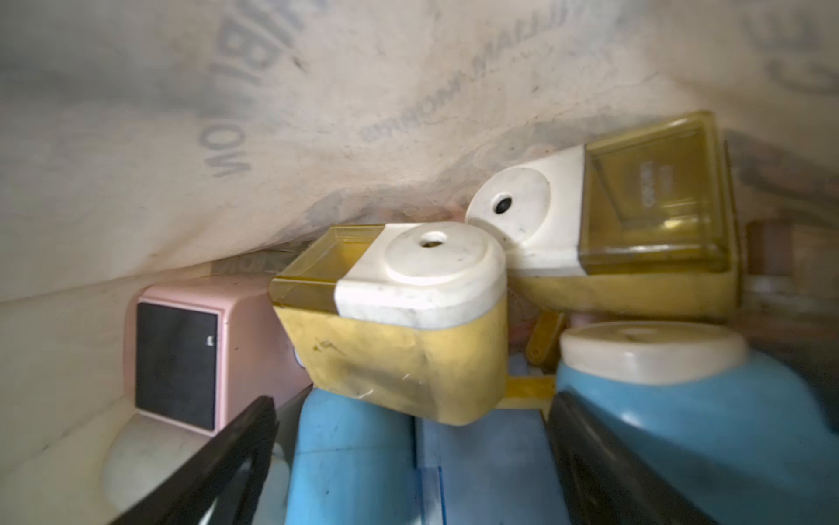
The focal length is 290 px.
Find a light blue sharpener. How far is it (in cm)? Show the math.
Position in the image: (354, 458)
Endpoints: (294, 457), (416, 457)
Size in pixels = 416 - 294 = 122 px
Physical size ≈ 5.5 cm
Distance = focal length * physical size / size in pixels = 290 * 5.5 / 122 = 13.1 cm
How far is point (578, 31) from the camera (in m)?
0.074
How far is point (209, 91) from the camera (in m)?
0.068
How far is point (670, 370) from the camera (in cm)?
7.7
